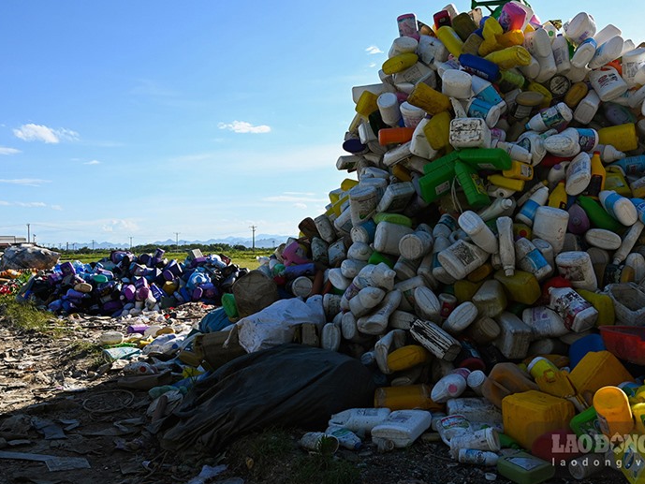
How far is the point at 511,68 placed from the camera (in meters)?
5.46

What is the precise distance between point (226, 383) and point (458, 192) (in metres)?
2.42

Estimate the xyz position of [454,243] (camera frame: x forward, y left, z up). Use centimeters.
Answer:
(466, -102, -1)

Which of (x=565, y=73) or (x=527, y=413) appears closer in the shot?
(x=527, y=413)

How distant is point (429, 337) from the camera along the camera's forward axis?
14.2 feet

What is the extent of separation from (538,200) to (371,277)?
4.82ft

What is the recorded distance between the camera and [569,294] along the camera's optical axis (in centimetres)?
426

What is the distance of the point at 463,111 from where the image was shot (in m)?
5.13

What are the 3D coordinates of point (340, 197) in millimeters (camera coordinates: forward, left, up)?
(6910, -207, 508)

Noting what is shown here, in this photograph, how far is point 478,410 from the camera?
3724mm

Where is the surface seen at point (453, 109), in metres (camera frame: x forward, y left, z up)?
(5.29, -1.15, 1.17)

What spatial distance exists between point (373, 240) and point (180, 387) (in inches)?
81.6

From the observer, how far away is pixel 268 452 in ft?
11.6

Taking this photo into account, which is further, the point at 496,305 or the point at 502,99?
the point at 502,99

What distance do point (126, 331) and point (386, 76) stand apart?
4.96 metres

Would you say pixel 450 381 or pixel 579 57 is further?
pixel 579 57

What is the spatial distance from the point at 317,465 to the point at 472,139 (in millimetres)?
2863

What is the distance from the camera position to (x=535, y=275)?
4.43 meters

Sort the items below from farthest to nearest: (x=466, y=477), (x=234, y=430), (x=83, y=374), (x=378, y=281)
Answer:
(x=83, y=374), (x=378, y=281), (x=234, y=430), (x=466, y=477)

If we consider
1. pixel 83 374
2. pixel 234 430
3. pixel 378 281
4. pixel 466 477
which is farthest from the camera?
pixel 83 374

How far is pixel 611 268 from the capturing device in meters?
4.62

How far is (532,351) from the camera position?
14.1 feet

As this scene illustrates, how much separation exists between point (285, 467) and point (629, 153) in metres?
4.15
